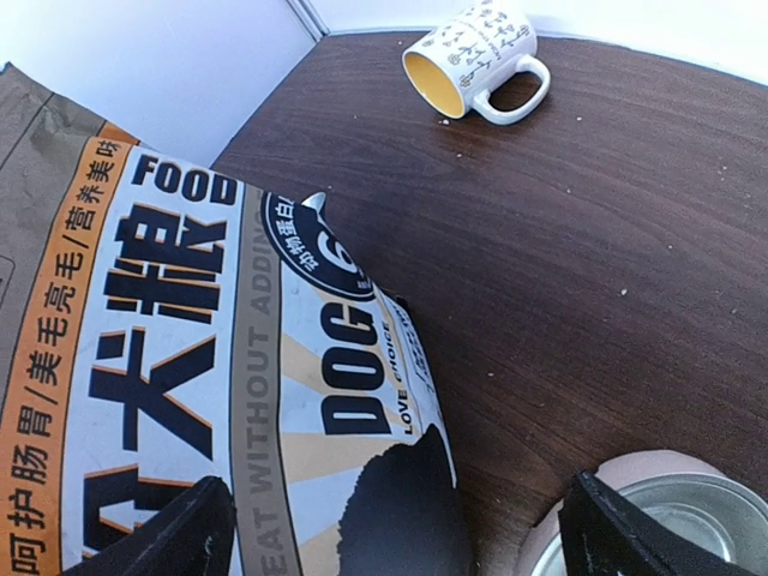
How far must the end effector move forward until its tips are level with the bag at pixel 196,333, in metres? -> Around 0.045 metres
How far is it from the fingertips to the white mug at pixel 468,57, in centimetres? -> Around 36.0 centimetres
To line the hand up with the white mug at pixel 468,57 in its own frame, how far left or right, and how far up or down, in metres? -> 0.069 metres to the right; 0.146 metres up
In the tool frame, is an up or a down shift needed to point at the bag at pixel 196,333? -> Up
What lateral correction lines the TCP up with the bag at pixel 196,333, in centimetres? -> 6.6 centimetres to the left
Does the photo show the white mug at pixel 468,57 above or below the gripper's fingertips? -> Above
